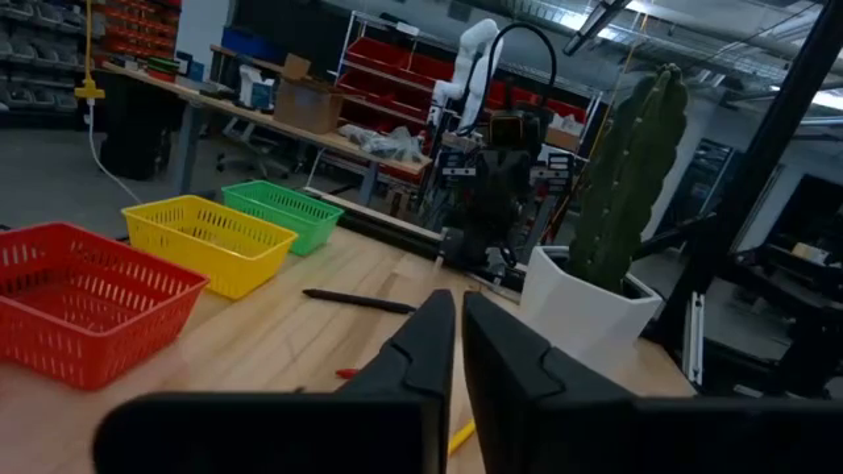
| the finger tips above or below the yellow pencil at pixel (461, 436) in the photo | above |
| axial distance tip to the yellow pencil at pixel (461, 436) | 18.8 cm |
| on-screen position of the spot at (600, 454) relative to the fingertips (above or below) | below |
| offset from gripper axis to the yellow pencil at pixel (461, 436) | right by 2.1 cm and down by 22.6 cm |
